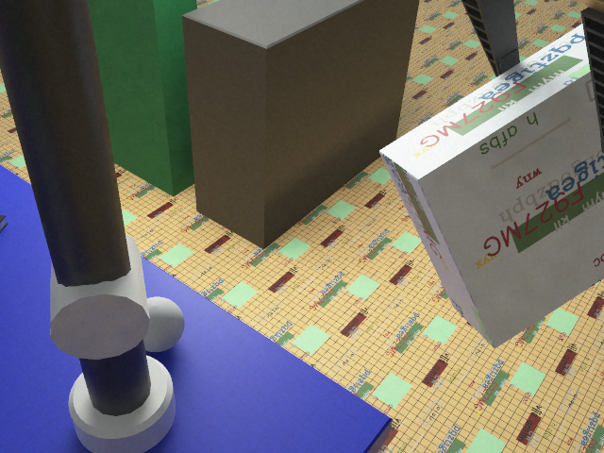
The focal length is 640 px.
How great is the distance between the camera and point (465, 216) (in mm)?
416

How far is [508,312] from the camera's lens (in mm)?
462

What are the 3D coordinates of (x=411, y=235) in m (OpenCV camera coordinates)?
(0.298, 0.024, 1.745)

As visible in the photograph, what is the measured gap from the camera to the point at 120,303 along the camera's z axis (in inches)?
15.09

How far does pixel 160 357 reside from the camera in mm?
553

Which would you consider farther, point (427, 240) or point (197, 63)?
point (197, 63)

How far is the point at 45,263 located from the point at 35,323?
0.255ft

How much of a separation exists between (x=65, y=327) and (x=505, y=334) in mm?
304

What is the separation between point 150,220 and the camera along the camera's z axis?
1.740 metres

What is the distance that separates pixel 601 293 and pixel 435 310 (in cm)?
44.0

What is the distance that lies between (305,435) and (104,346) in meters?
0.184

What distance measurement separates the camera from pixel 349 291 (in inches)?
61.93

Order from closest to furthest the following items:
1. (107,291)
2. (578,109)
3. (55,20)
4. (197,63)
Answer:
(55,20) < (107,291) < (578,109) < (197,63)

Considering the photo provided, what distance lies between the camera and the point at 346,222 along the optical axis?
1774 millimetres

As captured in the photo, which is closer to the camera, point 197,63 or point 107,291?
point 107,291

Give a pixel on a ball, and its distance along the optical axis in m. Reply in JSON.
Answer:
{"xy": [163, 325], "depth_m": 0.529}

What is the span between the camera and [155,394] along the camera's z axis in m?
0.483

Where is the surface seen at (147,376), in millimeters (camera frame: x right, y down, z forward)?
(-114, 111, 474)
